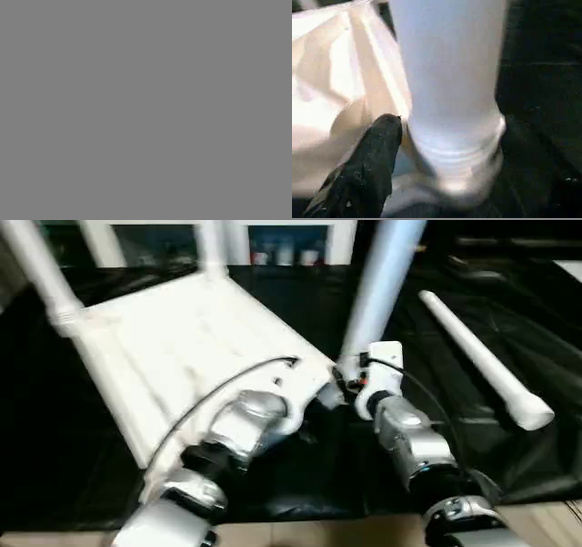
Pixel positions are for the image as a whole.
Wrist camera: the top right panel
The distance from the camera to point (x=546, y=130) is 16.3 cm.
